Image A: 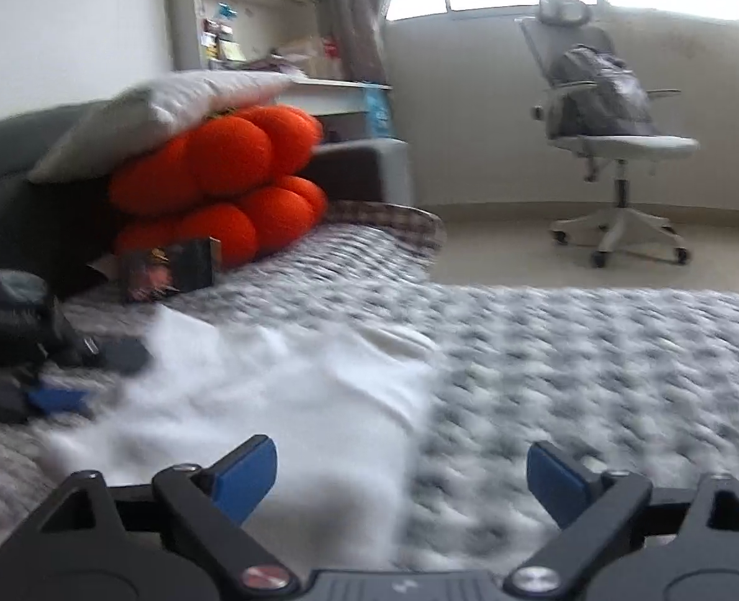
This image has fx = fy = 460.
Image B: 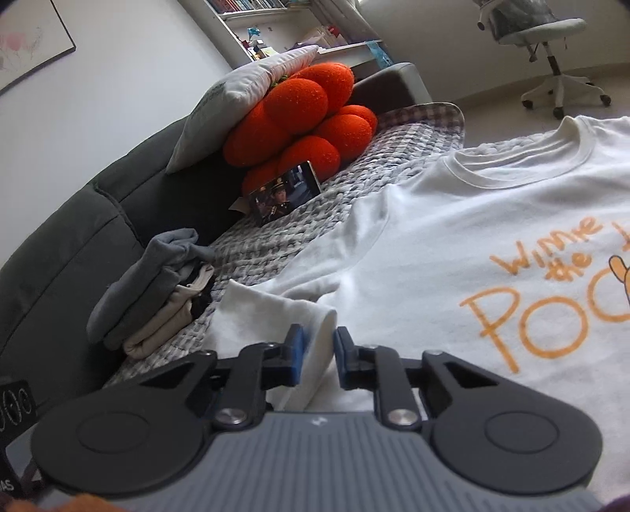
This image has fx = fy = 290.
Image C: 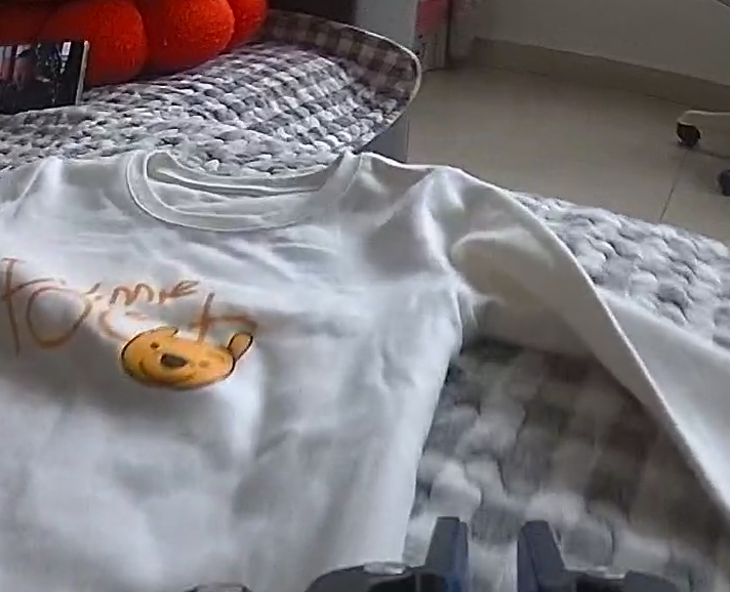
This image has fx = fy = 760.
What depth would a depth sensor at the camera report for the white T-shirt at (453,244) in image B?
7.3 in.
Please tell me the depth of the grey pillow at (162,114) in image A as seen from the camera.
21.9 in.
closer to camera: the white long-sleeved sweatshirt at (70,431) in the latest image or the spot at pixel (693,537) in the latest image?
The spot at pixel (693,537) in the latest image.
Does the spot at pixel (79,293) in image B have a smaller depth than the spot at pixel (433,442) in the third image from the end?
No.
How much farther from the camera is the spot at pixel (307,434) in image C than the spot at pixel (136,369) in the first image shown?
1.8 in.
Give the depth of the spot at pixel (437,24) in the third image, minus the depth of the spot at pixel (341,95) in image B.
67.4 in.
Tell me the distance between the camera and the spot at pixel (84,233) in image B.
22.3 in.
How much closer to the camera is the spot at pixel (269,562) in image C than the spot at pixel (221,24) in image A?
44.1 in.
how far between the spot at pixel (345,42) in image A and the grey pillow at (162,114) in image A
68.6 in.
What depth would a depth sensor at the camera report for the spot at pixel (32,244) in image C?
16.2 in.
